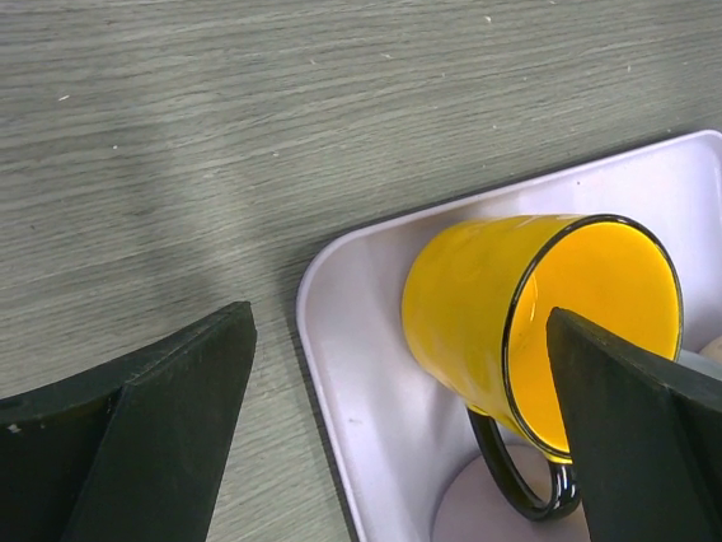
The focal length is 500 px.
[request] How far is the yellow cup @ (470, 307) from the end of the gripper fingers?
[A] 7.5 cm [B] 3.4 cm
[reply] B
